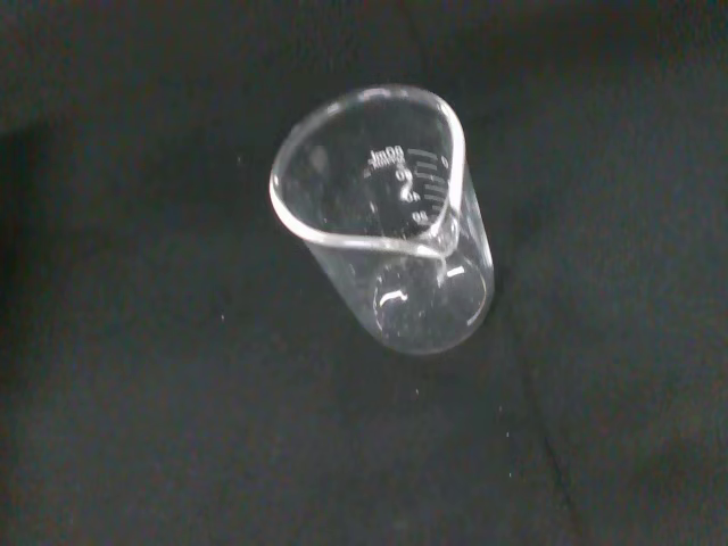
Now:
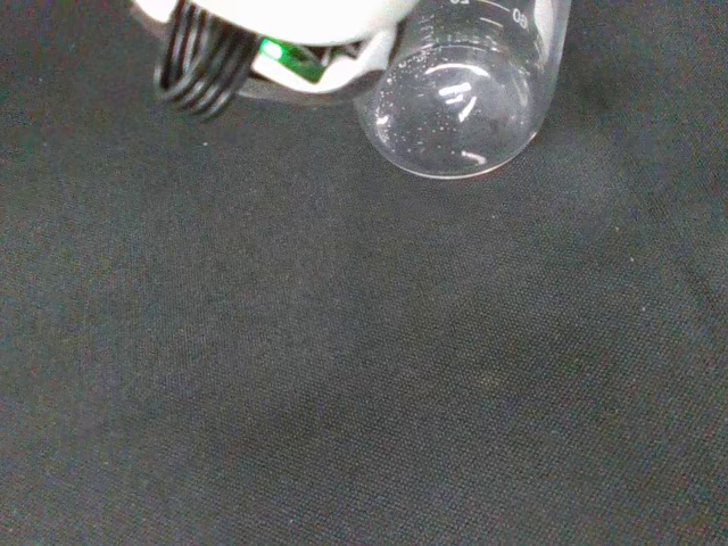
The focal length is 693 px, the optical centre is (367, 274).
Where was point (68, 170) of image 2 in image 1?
[128, 332]
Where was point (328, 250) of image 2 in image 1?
[301, 409]
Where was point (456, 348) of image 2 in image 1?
[382, 494]
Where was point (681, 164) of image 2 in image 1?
[554, 353]
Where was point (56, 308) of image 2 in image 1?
[118, 445]
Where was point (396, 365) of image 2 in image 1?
[340, 505]
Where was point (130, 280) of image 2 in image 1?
[167, 425]
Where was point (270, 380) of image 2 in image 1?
[256, 510]
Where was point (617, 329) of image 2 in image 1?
[491, 486]
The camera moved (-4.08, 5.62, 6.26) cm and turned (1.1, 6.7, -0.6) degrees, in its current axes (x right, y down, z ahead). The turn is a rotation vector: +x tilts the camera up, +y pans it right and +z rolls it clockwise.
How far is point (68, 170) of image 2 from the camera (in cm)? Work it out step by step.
In image 1: (128, 332)
Lens distortion: small
Corrected for the turn = (128, 332) rotated by (-1.1, -6.7, 0.6) degrees = (32, 346)
Shift in y = 346 − 170 = 176 px
Pixels from centre = 346 − 274 = 72 px
Depth = (focal length × move down − pixels from centre × move ahead) ÷ shift = (693 × 5.62 − 72 × 6.26) ÷ 176 = (3894.66 − 450.72) ÷ 176 = 3443.94 ÷ 176 = 19.6 cm
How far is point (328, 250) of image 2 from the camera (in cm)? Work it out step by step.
In image 1: (301, 409)
Lens distortion: small
Corrected for the turn = (301, 409) rotated by (-1.1, -6.7, 0.6) degrees = (216, 424)
Shift in y = 424 − 250 = 174 px
Pixels from centre = 424 − 274 = 150 px
Depth = (focal length × move down − pixels from centre × move ahead) ÷ shift = (693 × 5.62 − 150 × 6.26) ÷ 174 = (3894.66 − 939) ÷ 174 = 2955.66 ÷ 174 = 17.0 cm
